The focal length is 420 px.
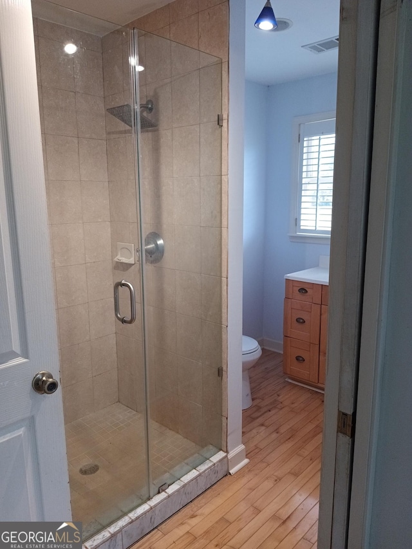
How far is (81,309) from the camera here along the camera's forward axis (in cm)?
256

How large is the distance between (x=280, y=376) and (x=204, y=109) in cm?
236

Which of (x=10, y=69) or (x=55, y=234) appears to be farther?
(x=55, y=234)

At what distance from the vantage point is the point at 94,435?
2.31 m

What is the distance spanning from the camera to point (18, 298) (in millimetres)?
1270

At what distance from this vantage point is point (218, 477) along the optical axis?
2301mm

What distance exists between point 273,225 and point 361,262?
3.15 meters

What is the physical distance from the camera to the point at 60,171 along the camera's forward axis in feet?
7.82

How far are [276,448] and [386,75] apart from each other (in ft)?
7.55

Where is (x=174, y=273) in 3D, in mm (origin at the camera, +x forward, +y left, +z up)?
(2258, 169, 3)

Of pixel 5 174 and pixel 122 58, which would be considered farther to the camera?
pixel 122 58

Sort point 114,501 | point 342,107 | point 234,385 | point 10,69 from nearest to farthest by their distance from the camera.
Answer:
1. point 342,107
2. point 10,69
3. point 114,501
4. point 234,385

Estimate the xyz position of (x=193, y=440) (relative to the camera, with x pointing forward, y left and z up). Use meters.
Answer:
(2.35, 0.07, -0.94)

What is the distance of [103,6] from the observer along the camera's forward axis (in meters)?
2.22

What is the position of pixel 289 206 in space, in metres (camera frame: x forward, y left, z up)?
(3.86, -0.77, 0.62)

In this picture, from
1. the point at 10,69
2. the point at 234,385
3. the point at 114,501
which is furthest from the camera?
the point at 234,385

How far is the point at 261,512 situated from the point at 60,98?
7.80 feet

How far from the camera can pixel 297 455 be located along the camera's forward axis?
250 cm

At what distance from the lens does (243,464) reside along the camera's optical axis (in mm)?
2432

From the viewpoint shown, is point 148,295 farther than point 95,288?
No

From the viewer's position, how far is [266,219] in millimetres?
4043

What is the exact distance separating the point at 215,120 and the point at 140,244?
2.40 feet

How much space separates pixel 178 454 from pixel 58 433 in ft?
3.33
